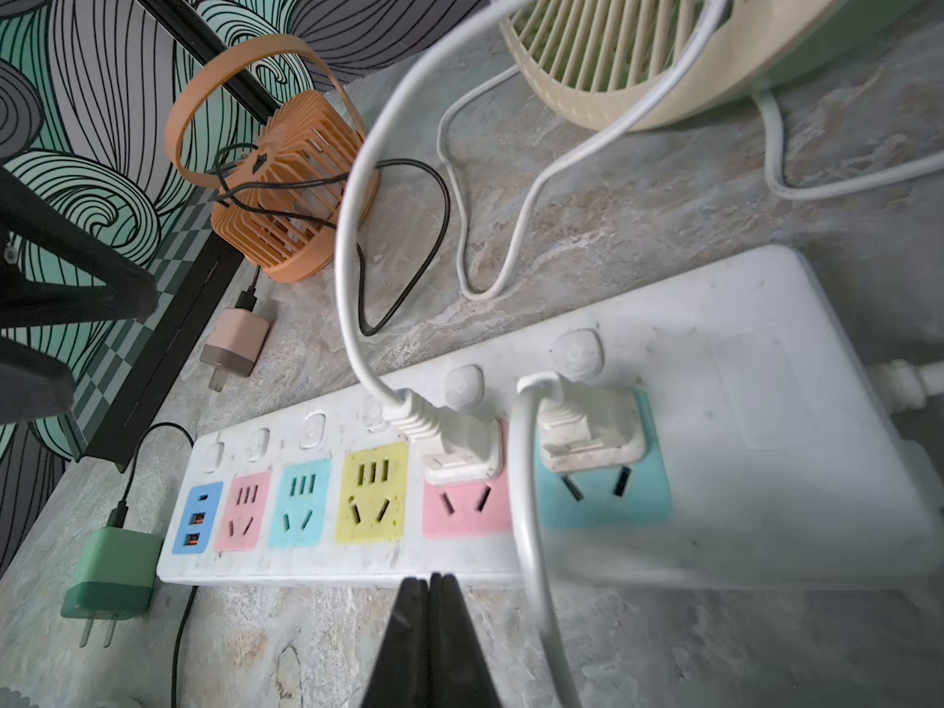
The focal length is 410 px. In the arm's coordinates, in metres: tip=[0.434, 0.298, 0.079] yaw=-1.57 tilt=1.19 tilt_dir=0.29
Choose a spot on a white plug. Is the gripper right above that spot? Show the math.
White plug: at (587, 418)
Going straight down, the gripper lands at: (536, 625)
Offset right in the picture ≈ 0.043 m
Offset up in the picture ≈ 0.035 m
Picture right, in the arm's axes = (cos(yaw), sin(yaw)) = (cos(-1.57), sin(-1.57)) = (0.001, -1.000)
Picture up, in the arm's axes = (-sin(yaw), cos(yaw)) = (1.000, 0.001)
Move = offset right × picture right + offset up × picture up = 0.043 × (0.001, -1.000) + 0.035 × (1.000, 0.001) = (0.035, -0.043) m
Goal = tip + move = (0.434, 0.298) + (0.035, -0.043) = (0.469, 0.255) m
Distance to move = √(0.035² + (-0.043)²) = 0.055 m
Lined up (within 0.02 m)? 0.055 ≥ 0.02, so no
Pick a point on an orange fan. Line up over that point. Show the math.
Orange fan: at (310, 146)
Going straight down, the gripper lands at: (536, 625)
Offset right in the picture ≈ -0.090 m
Offset up in the picture ≈ 0.266 m
Picture right, in the arm's axes = (cos(yaw), sin(yaw)) = (cos(-1.57), sin(-1.57)) = (0.001, -1.000)
Picture up, in the arm's axes = (-sin(yaw), cos(yaw)) = (1.000, 0.001)
Move = offset right × picture right + offset up × picture up = -0.090 × (0.001, -1.000) + 0.266 × (1.000, 0.001) = (0.266, 0.090) m
Goal = tip + move = (0.434, 0.298) + (0.266, 0.090) = (0.700, 0.388) m
Distance to move = √(0.266² + 0.090²) = 0.281 m
Lined up already (within 0.02 m)? 0.281 ≥ 0.02, so no
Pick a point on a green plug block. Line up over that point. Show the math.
Green plug block: at (111, 591)
Going straight down, the gripper lands at: (536, 625)
Offset right in the picture ≈ -0.270 m
Offset up in the picture ≈ 0.027 m
Picture right, in the arm's axes = (cos(yaw), sin(yaw)) = (cos(-1.57), sin(-1.57)) = (0.001, -1.000)
Picture up, in the arm's axes = (-sin(yaw), cos(yaw)) = (1.000, 0.001)
Move = offset right × picture right + offset up × picture up = -0.270 × (0.001, -1.000) + 0.027 × (1.000, 0.001) = (0.027, 0.270) m
Goal = tip + move = (0.434, 0.298) + (0.027, 0.270) = (0.461, 0.568) m
Distance to move = √(0.027² + 0.270²) = 0.271 m
Lined up already (within 0.02 m)? 0.271 ≥ 0.02, so no
